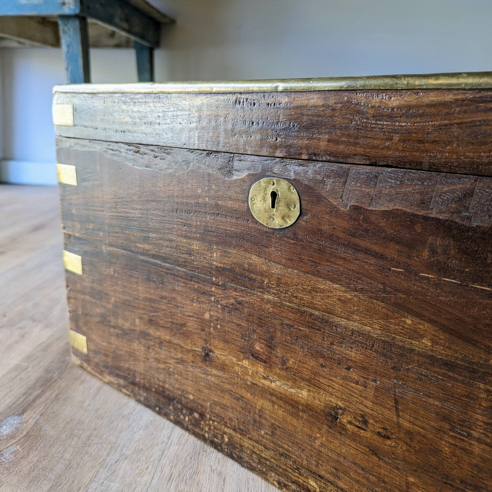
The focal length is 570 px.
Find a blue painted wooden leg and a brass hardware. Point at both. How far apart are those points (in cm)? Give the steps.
Blue painted wooden leg: at (75, 48), depth ≈ 111.1 cm
Brass hardware: at (274, 202), depth ≈ 61.1 cm
Gap in the image plane ≈ 49.7 cm
Depth gap = 111.1 − 61.1 = 50.0 cm
Distance = √(gap in the image plane² + depth gap²) = √(49.7² + 50.0²) = 70.5 cm
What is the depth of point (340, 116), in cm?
56.4
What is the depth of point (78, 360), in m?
0.849
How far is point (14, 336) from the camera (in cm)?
91.8
